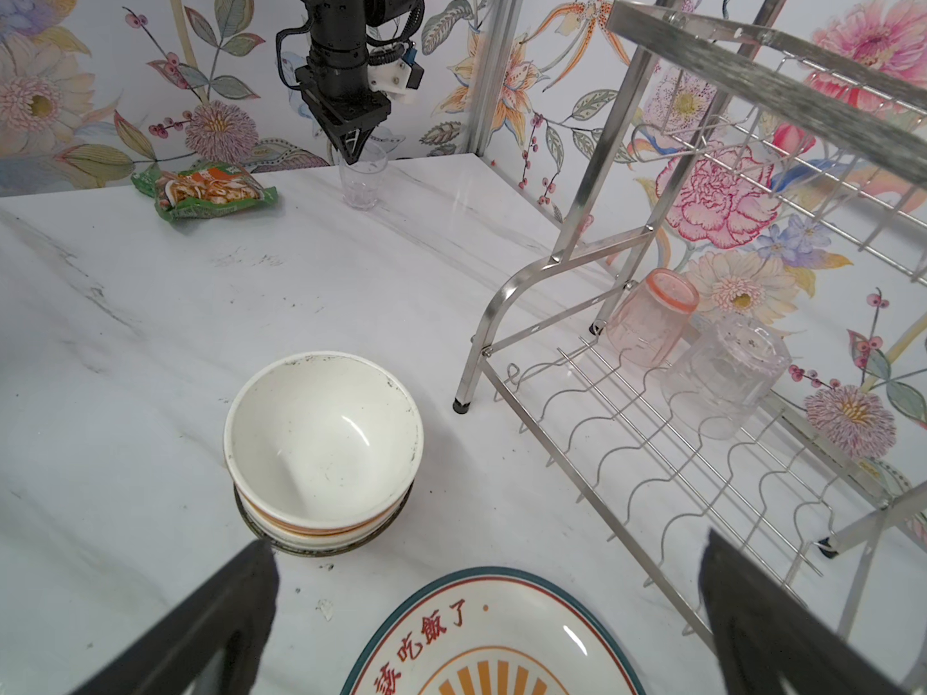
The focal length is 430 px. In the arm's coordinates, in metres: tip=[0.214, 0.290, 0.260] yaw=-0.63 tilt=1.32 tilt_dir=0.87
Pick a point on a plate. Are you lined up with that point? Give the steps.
Plate: pixel (490, 649)
Where the gripper would land if lowered straight down: below the picture
Gap right in the picture ≈ 0.069 m
Gap up in the picture ≈ 0.041 m
Picture right, in the arm's axes = (cos(yaw), sin(yaw)) = (cos(-0.63), sin(-0.63)) = (0.808, -0.589)
Picture up, in the arm's axes = (-sin(yaw), cos(yaw)) = (0.589, 0.808)
Move = gap right × picture right + gap up × picture up = 0.069 × (0.808, -0.589) + 0.041 × (0.589, 0.808) = (0.080, -0.008) m
Target = tip + move = (0.214, 0.290) + (0.080, -0.008) = (0.294, 0.282) m
Distance to move = √(0.080² + (-0.008)²) = 0.080 m
Lined up (within 0.02 m)? 0.080 ≥ 0.02, so no
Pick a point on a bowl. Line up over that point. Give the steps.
Bowl: pixel (323, 437)
Where the gripper would land if lowered straight down: below the picture
Gap right in the picture ≈ -0.066 m
Gap up in the picture ≈ 0.143 m
Picture right, in the arm's axes = (cos(yaw), sin(yaw)) = (cos(-0.63), sin(-0.63)) = (0.808, -0.589)
Picture up, in the arm's axes = (-sin(yaw), cos(yaw)) = (0.589, 0.808)
Move = gap right × picture right + gap up × picture up = -0.066 × (0.808, -0.589) + 0.143 × (0.589, 0.808) = (0.031, 0.154) m
Target = tip + move = (0.214, 0.290) + (0.031, 0.154) = (0.245, 0.444) m
Distance to move = √(0.031² + 0.154²) = 0.157 m
Lined up before the move (within 0.02 m)? 0.157 ≥ 0.02, so no
